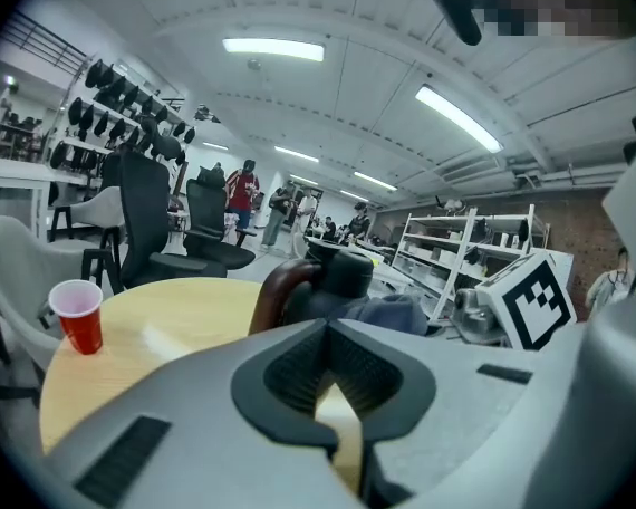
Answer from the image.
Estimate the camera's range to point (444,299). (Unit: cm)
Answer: 212.2 centimeters.
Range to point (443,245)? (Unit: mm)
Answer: 2854 millimeters.
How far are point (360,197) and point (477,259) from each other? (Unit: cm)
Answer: 388.8 centimeters.
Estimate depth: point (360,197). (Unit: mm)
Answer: 5114 millimeters.
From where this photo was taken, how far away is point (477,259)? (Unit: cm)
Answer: 188.7 centimeters.
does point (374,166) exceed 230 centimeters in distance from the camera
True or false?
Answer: True.
